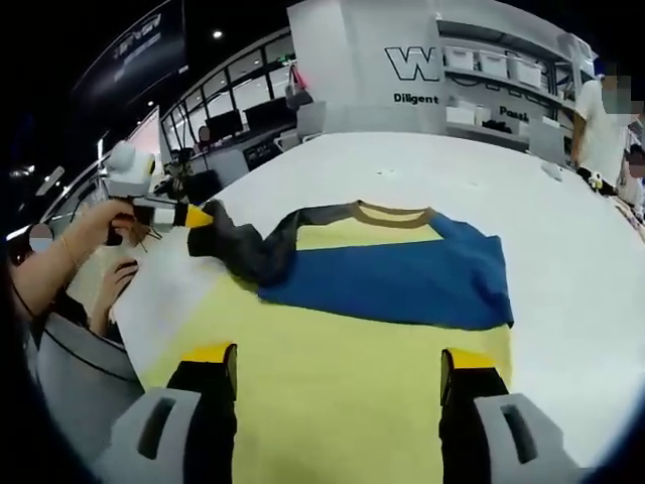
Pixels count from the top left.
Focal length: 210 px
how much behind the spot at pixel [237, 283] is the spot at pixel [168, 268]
63 mm.
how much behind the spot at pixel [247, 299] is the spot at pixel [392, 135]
594 mm.
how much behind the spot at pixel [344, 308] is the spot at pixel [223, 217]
67 mm.
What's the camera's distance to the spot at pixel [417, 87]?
1768 mm.
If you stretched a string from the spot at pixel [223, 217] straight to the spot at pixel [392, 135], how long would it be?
845 mm.
